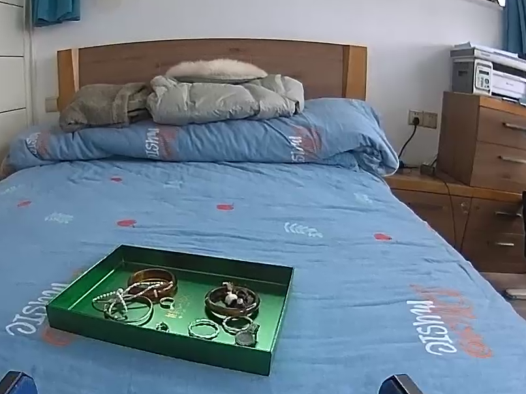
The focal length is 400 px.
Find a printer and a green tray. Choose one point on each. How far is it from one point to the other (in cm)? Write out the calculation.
Printer: at (483, 69), depth ≈ 139.3 cm
Green tray: at (69, 311), depth ≈ 49.2 cm
Gap across the image ≈ 173.1 cm
Depth gap = 139.3 − 49.2 = 90.1 cm
Straight-line distance = √(gap across the image² + depth gap²) = √(173.1² + 90.1²) = 195.1 cm
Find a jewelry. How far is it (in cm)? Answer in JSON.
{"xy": [200, 323], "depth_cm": 52.8}
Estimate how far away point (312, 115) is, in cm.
149.5
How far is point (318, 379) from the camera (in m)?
0.43
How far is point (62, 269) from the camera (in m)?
0.68
